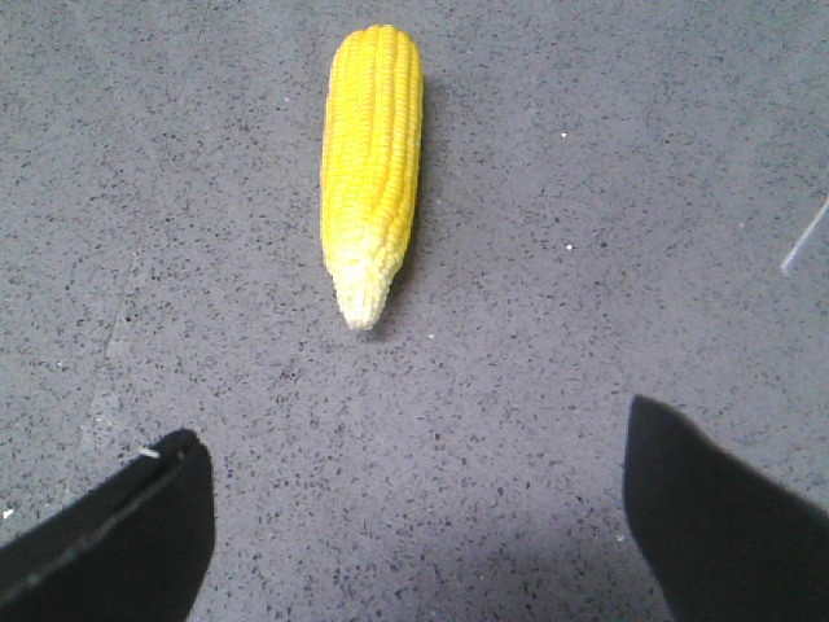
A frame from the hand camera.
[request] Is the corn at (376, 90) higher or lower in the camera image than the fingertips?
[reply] higher
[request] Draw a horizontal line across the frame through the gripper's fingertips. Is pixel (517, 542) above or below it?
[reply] below
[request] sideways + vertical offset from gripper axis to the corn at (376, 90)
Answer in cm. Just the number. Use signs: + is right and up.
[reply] -2, 5
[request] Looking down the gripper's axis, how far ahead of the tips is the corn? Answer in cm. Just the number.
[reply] 24
